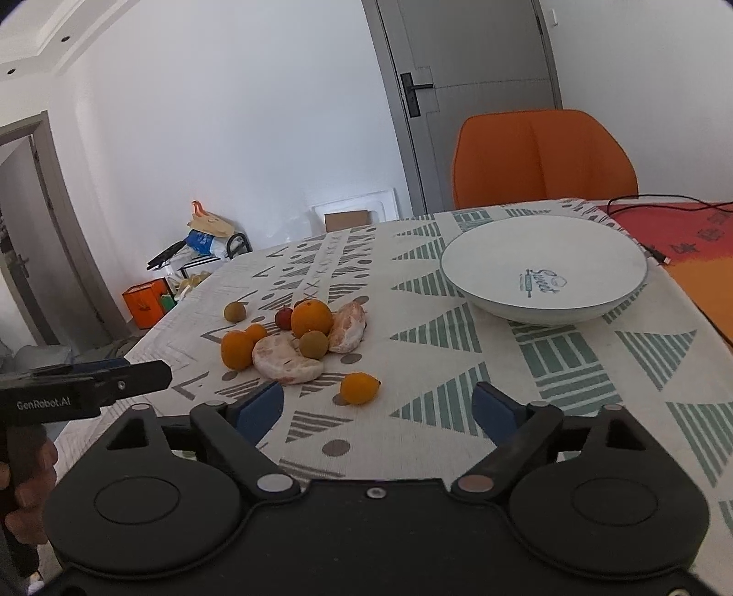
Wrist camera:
What's the straight distance from the point at (370, 422) over to the point at (391, 196)?
A) 1.01 m B) 1.62 m
B
What's the straight distance from the point at (517, 41) over to the point at (227, 98)?
A) 1.55 m B) 2.50 m
A
What's the straight distance from the point at (491, 89) over to the point at (284, 447)?
A) 3.35 m B) 0.90 m C) 1.73 m D) 0.47 m
C
